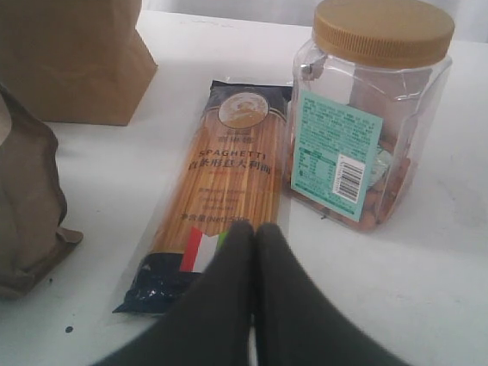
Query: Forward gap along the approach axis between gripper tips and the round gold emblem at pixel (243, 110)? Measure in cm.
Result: 31.6 cm
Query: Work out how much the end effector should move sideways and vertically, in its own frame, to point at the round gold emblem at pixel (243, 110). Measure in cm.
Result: left: 0.8 cm / down: 5.1 cm
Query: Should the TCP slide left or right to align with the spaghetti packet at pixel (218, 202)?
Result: left
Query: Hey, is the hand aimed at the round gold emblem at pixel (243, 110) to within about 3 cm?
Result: nope
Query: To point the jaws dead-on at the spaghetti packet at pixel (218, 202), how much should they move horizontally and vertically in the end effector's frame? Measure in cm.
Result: left: 2.6 cm / down: 8.9 cm
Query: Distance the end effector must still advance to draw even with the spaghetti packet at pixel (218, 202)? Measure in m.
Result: 0.191 m
